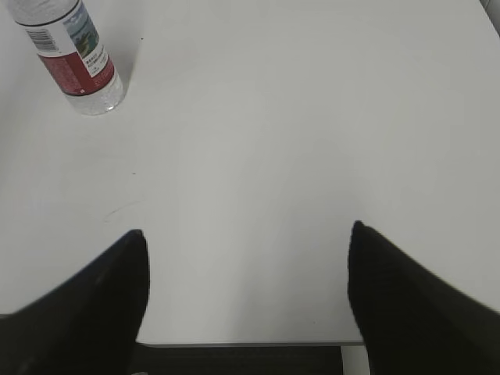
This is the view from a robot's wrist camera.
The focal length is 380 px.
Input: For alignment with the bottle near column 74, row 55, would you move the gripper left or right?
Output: left
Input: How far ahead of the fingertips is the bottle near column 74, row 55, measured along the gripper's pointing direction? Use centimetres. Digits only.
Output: 30.2
